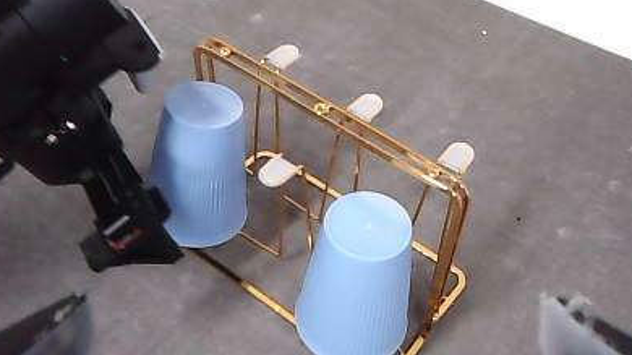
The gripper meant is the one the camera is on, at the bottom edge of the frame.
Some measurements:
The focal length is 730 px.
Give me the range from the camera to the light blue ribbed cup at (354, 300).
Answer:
Approx. 45.8 cm
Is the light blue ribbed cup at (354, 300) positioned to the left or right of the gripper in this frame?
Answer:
Right
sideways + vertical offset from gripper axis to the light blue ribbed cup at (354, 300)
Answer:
1.4 cm right, 16.9 cm down
